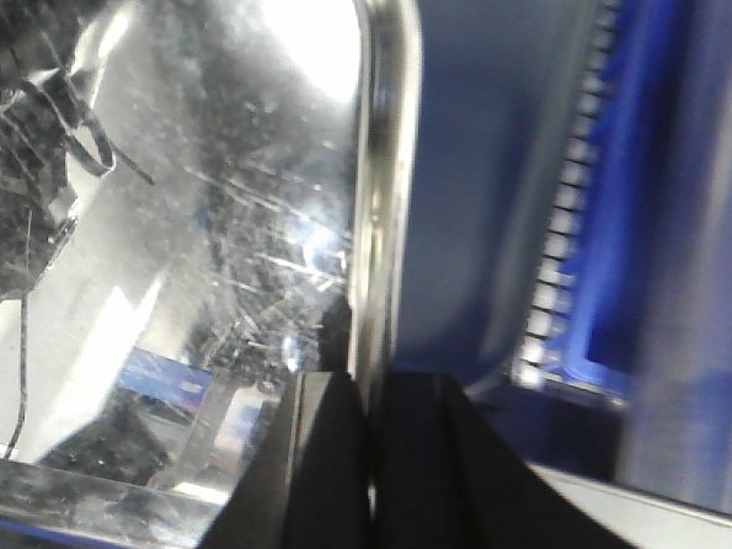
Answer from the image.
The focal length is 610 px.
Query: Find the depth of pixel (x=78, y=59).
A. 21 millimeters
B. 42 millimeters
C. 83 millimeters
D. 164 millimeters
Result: D
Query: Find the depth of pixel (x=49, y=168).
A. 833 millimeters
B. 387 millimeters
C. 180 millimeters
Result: C
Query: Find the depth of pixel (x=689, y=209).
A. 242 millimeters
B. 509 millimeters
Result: A
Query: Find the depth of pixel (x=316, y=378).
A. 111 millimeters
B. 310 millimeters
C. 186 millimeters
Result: A
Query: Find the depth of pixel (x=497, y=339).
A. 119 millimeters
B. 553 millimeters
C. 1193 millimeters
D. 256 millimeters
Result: D
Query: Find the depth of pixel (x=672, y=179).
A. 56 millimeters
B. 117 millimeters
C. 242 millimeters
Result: C
